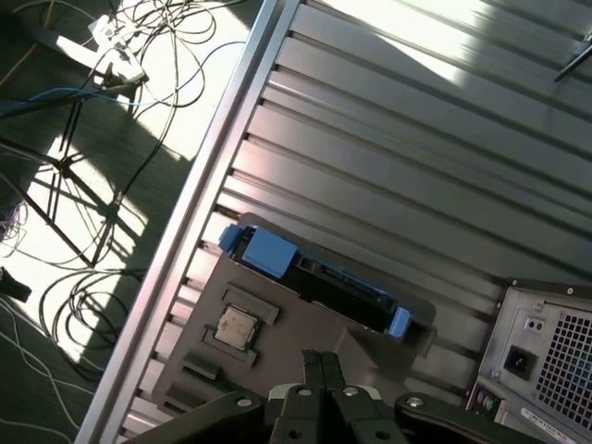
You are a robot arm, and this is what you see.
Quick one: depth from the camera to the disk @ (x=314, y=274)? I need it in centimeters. 21.5 cm.
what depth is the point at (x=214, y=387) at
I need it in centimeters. 33.5 cm.
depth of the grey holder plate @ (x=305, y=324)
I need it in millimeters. 358 mm.
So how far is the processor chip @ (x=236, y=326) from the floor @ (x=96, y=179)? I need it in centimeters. 108.6 cm.
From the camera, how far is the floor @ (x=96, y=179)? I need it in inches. 47.6 in.
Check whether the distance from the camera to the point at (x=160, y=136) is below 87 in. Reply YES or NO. YES.
